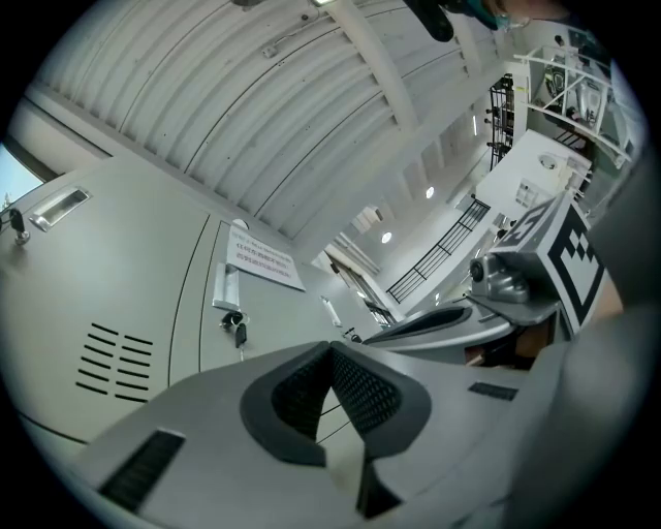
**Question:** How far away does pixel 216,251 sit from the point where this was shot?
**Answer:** 251 millimeters

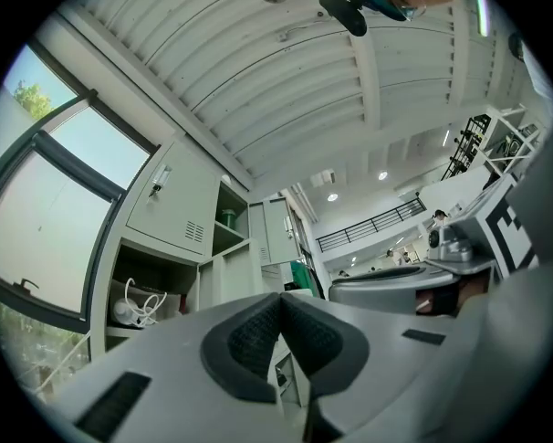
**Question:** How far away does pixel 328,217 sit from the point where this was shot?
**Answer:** 7033 millimeters

